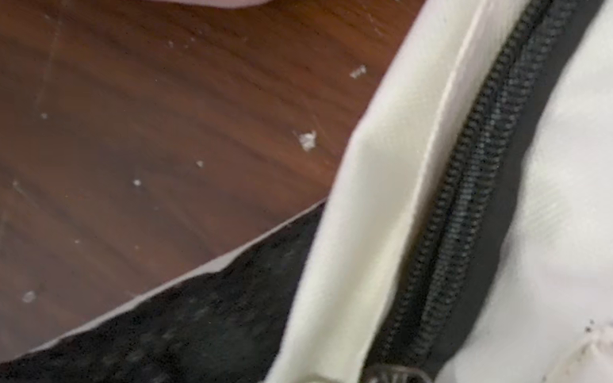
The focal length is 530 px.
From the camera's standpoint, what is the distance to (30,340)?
0.198m

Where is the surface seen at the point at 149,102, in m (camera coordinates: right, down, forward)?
(-0.046, -0.027, 0.196)

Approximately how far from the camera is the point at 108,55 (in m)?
0.205

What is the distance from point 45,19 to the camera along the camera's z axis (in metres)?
0.218

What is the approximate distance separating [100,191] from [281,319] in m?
0.088

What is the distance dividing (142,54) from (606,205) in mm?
156

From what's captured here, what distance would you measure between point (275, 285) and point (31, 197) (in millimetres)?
105

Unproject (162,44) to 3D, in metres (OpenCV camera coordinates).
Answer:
(-0.043, -0.045, 0.197)

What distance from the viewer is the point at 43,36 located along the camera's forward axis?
21.8cm

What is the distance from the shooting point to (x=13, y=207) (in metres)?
0.210

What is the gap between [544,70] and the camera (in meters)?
0.103

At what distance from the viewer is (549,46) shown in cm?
10.2

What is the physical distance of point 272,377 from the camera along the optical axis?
127 millimetres

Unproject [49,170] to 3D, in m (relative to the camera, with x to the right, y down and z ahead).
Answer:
(-0.078, -0.006, 0.207)

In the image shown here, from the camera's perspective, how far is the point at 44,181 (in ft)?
0.680
